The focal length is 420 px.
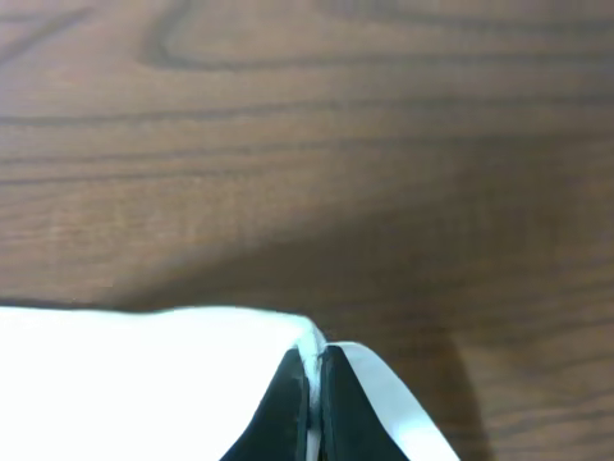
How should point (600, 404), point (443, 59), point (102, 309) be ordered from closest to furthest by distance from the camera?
point (600, 404), point (443, 59), point (102, 309)

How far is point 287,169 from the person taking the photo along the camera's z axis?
0.17 m

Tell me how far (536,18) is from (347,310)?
0.13 metres

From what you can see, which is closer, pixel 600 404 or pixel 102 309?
pixel 600 404

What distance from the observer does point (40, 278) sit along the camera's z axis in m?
0.19

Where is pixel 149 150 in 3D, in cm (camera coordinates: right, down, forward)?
(-7.2, -3.6, 18.9)

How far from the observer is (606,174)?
0.14 m

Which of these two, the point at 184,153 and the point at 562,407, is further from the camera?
the point at 184,153

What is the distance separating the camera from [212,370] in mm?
162

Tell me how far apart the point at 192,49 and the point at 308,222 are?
100mm

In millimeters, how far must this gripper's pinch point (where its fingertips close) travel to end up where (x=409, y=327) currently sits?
65

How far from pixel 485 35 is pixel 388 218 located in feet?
0.27

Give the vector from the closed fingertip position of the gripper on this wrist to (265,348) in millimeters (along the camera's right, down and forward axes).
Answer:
(-17, 11, 64)

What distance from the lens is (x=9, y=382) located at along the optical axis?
0.612 feet

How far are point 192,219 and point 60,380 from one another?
0.09 meters

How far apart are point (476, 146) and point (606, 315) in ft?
0.23

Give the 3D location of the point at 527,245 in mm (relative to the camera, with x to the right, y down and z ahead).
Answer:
(77, 5, 143)

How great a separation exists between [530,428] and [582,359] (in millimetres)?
29

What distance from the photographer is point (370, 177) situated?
0.16m

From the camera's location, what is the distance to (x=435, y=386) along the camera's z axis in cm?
14.4

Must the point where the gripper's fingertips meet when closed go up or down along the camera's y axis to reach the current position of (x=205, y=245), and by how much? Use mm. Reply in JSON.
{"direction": "up", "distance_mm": 28}

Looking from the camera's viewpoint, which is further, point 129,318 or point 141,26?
point 141,26

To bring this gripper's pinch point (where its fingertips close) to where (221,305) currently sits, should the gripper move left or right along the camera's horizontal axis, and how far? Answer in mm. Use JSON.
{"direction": "left", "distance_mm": 36}

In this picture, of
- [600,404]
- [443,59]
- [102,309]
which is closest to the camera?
[600,404]

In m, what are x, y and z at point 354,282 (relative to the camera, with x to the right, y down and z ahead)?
(0.018, 0.019, 0.156)

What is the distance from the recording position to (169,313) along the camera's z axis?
0.569 ft

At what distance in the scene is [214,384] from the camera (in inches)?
6.33
